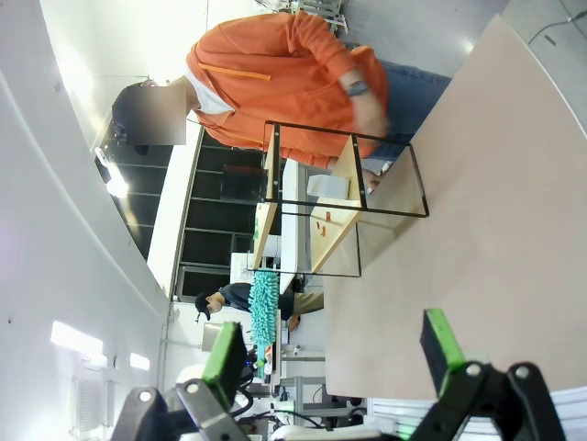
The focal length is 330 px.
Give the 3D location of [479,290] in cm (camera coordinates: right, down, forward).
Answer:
(31.2, 10.8, 49.0)

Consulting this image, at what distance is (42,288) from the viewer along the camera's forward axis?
1769mm

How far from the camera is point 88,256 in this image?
2.485 metres

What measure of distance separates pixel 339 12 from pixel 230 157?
11.083 ft

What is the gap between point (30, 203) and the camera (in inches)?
62.60

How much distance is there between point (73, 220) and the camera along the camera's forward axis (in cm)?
218.3

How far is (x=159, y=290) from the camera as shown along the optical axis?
4.900 m

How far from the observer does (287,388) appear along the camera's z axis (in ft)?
7.978

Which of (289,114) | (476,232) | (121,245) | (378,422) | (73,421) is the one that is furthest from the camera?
(121,245)

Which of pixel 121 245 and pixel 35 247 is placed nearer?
pixel 35 247

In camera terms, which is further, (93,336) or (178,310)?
(178,310)

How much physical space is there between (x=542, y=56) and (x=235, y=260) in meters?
5.205

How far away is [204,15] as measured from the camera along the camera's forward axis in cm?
400.0

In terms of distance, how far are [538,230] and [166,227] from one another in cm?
587.5

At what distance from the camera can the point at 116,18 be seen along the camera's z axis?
3.683m

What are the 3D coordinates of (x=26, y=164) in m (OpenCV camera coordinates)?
(-1.604, -0.370, 1.485)

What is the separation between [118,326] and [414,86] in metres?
3.661

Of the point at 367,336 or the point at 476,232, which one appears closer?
the point at 476,232

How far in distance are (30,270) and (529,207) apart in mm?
2394

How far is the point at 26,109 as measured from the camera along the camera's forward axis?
136.4cm

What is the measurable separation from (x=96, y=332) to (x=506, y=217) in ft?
10.802

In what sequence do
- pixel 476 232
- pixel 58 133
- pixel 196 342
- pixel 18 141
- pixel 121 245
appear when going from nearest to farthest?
pixel 476 232 < pixel 18 141 < pixel 58 133 < pixel 121 245 < pixel 196 342

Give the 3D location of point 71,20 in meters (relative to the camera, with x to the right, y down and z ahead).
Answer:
(-3.098, -2.861, 3.164)
